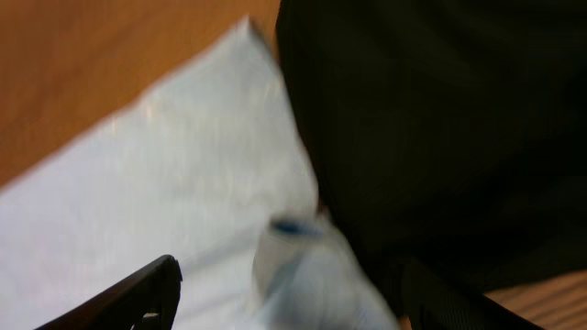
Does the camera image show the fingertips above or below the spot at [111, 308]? Above.
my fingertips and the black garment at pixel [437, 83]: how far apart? ~12.7cm.
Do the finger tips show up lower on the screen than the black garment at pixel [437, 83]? Yes.
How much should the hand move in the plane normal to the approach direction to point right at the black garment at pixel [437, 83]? Right by 7.7cm; up by 4.4cm.
